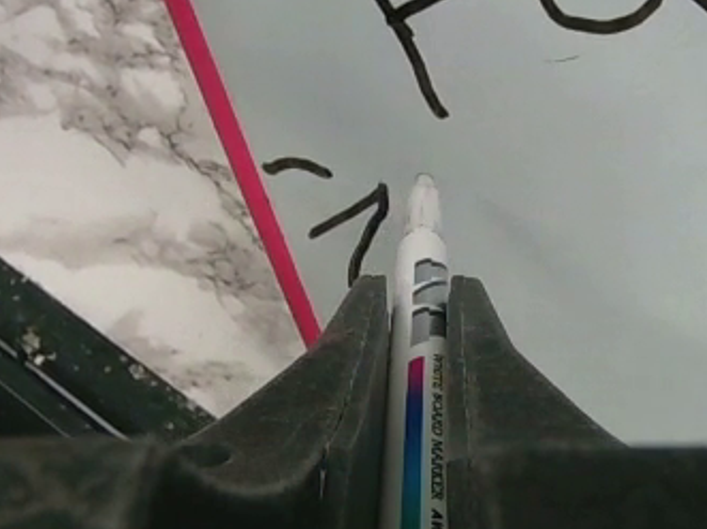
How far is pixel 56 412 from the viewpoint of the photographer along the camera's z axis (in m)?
0.41

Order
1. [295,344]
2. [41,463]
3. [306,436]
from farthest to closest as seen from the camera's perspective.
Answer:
[295,344] > [306,436] > [41,463]

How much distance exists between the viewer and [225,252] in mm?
400

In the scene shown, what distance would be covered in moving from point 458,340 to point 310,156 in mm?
114

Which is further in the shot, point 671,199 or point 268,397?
point 671,199

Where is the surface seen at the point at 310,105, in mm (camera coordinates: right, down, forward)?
(-10, -40, 210)

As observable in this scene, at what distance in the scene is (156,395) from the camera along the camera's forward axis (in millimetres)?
403

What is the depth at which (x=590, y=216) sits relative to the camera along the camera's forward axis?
217 mm

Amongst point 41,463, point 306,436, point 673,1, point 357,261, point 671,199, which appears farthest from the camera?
point 357,261

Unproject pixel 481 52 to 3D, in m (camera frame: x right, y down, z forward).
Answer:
(0.031, -0.051, 0.197)

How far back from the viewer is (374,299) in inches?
5.25

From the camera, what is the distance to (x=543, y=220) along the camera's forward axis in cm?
21.9

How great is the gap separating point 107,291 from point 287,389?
0.33 meters

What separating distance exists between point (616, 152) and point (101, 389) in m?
0.29

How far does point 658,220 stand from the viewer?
21.5 centimetres

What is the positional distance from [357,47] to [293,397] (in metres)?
0.12

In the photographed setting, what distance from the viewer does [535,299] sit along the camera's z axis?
0.23 meters

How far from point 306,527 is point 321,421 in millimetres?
23

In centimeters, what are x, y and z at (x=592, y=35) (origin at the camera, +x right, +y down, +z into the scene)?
(5.7, -5.5, 19.1)

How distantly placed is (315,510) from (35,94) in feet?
1.44

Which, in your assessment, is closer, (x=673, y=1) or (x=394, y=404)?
(x=394, y=404)

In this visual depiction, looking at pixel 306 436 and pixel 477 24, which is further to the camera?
pixel 477 24

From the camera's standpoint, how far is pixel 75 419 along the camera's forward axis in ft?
1.33
